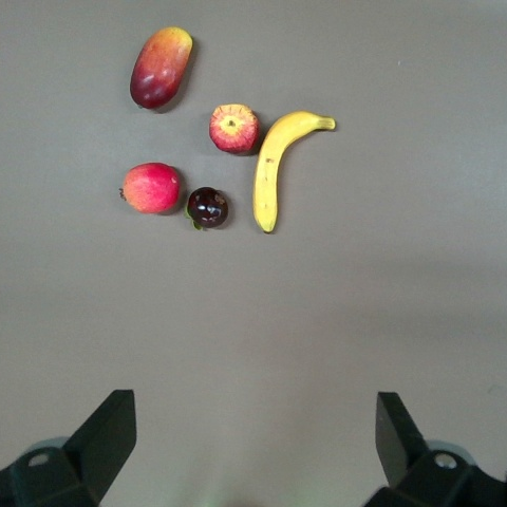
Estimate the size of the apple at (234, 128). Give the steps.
Real span ≈ 6.8 cm
Opposite edges: (209, 128), (259, 128)
Apparent span = 259 - 209 = 50 px
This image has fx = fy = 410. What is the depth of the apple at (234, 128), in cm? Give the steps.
Depth = focal length × real span / apparent span = 410 × 6.8 / 50 = 55.8 cm
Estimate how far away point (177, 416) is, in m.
0.691
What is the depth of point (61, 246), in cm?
65.9
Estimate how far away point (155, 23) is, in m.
0.605
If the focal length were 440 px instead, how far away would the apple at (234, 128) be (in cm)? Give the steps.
Depth = focal length × real span / apparent span = 440 × 6.8 / 50 = 59.8 cm
